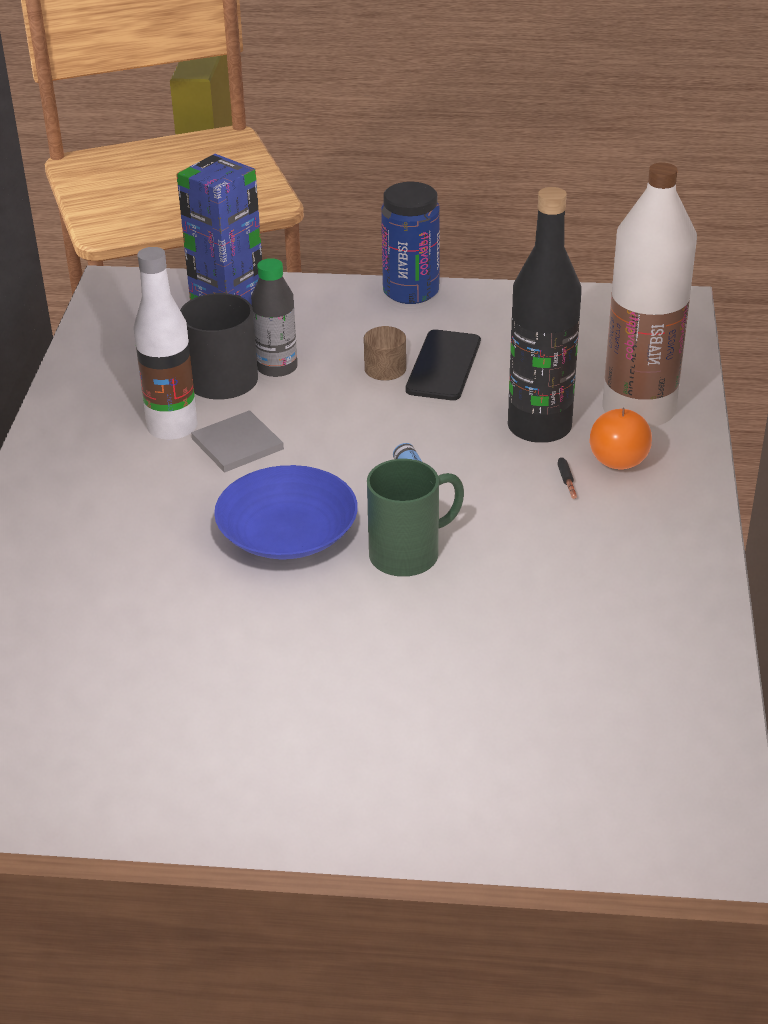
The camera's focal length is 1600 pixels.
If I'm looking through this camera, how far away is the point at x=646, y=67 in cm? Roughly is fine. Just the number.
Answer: 463
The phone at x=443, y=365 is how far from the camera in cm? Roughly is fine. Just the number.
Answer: 197
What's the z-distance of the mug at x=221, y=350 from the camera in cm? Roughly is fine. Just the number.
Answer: 190
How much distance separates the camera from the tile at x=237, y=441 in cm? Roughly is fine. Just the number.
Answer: 185
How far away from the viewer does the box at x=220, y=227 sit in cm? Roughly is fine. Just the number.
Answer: 196
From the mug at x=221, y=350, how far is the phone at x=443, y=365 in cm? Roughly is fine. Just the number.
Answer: 28
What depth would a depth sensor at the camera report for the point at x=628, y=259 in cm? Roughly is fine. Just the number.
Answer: 176
